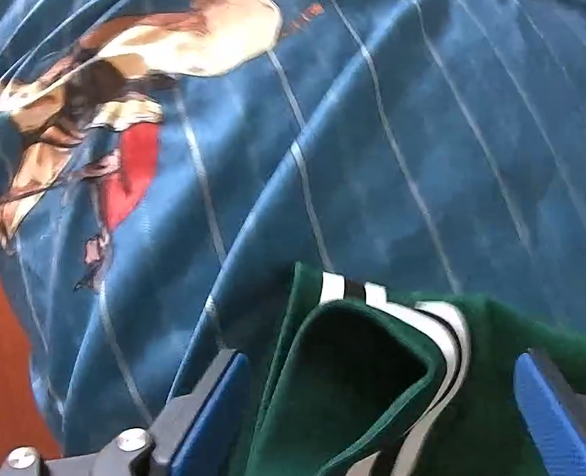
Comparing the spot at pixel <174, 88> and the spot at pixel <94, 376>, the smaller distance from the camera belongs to the spot at pixel <94, 376>.
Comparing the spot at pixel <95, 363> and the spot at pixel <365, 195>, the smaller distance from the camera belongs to the spot at pixel <95, 363>.
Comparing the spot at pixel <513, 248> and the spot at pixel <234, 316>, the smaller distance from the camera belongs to the spot at pixel <234, 316>.
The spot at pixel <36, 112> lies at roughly 0.25 m from the camera.
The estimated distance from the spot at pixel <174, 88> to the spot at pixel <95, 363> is 0.17 m.
